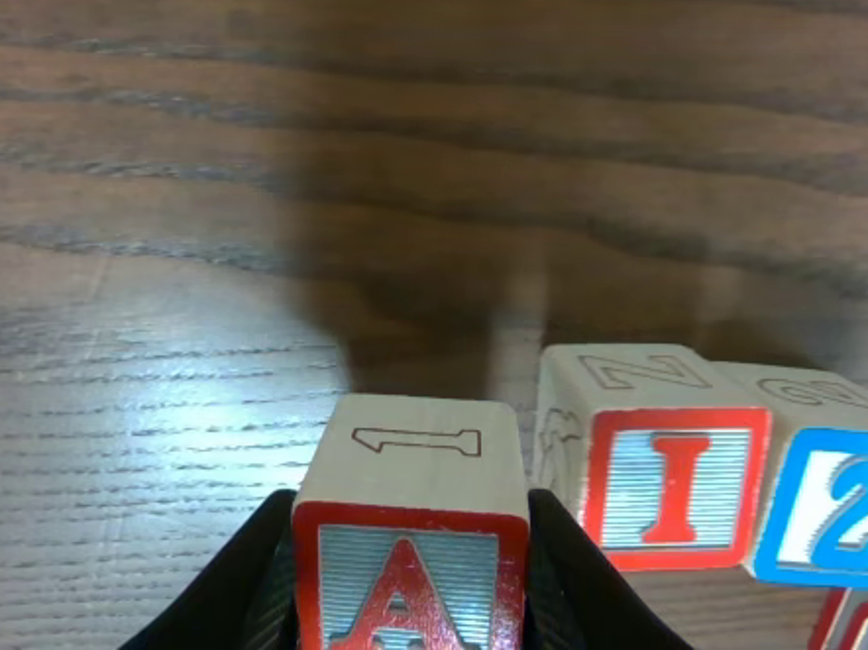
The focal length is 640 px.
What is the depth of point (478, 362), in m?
0.127
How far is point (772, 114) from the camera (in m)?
0.117
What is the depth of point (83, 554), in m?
0.133
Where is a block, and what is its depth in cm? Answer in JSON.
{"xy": [409, 505], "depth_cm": 7.8}
